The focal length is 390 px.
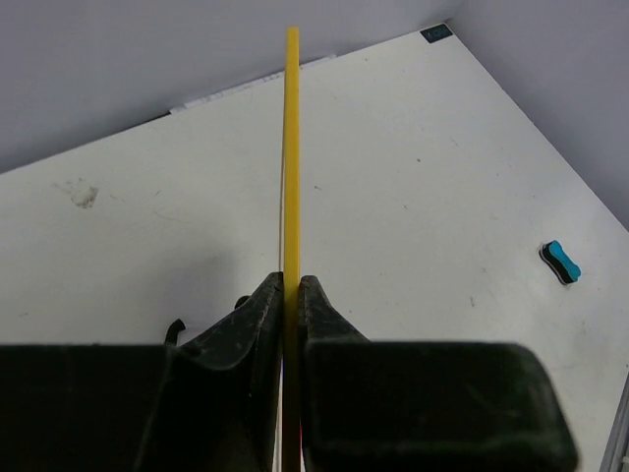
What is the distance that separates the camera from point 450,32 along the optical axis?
2.749 feet

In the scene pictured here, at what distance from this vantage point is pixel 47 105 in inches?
13.52

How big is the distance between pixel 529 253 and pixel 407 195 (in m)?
0.247

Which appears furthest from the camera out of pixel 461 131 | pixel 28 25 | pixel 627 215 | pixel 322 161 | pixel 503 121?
pixel 627 215

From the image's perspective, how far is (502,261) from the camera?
0.602 meters

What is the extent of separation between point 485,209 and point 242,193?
0.411 m

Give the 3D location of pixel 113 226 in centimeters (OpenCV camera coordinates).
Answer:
(-19.1, -1.3, 37.8)

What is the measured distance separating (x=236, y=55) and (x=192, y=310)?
1.015ft

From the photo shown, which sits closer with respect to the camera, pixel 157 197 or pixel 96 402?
pixel 96 402

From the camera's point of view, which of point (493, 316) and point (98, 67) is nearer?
point (98, 67)

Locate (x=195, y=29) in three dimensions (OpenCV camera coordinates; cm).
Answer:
(-11.3, -21.2, 38.5)

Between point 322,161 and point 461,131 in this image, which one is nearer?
point 322,161

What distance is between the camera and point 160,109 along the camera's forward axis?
18.12 inches

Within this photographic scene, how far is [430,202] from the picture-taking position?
23.10 inches

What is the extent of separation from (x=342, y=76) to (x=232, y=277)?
39.5 cm

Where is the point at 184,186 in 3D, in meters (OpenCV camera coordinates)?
(-0.136, -0.059, 0.428)

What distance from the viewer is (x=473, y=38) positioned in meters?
0.874

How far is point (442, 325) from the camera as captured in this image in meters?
0.500

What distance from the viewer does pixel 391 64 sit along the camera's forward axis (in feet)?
2.274

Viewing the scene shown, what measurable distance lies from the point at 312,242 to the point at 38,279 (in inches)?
10.91

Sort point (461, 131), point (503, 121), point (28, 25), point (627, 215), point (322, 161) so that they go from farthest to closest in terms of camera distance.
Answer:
point (627, 215), point (503, 121), point (461, 131), point (322, 161), point (28, 25)

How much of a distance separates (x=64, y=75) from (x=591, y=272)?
2.733ft

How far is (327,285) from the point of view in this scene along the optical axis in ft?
1.480
